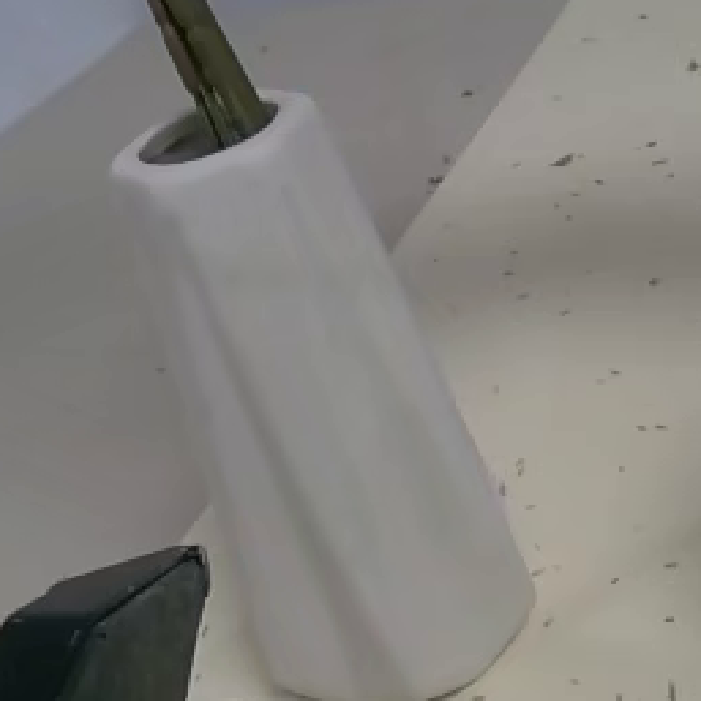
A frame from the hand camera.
(1) Tell me the width of the tall vase seen at column 385, row 587 in the real world.
Solution: I'd put it at 51 mm.
